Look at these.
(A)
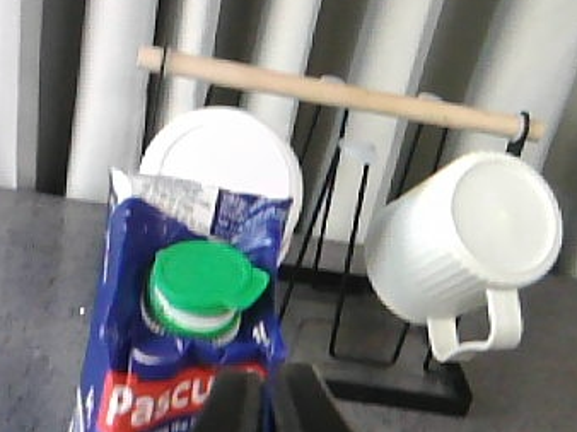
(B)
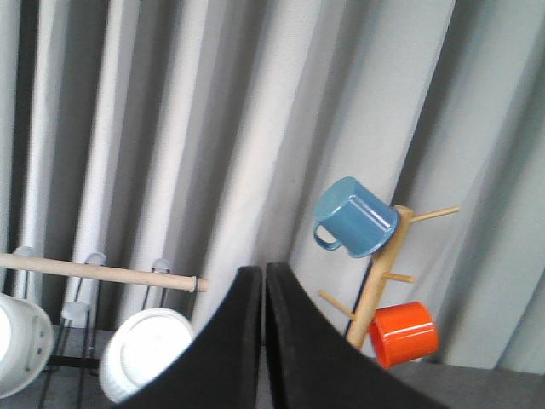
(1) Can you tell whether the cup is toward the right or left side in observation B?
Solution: right
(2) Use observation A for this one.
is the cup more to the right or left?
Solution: right
